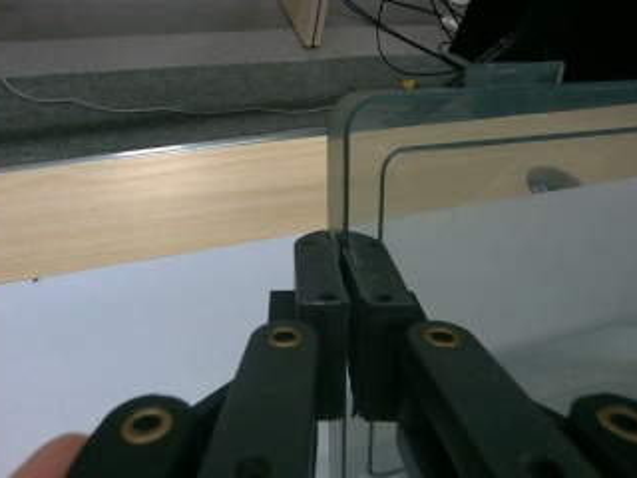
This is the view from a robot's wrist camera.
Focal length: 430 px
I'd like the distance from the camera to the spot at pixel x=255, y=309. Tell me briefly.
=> Estimated at 0.22 m.
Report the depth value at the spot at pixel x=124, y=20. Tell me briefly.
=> It's roughly 1.54 m from the lens.
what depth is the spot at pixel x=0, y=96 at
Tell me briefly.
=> It's roughly 1.21 m from the lens.
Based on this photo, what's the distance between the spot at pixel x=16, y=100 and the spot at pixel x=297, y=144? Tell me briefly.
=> I get 1.28 m.
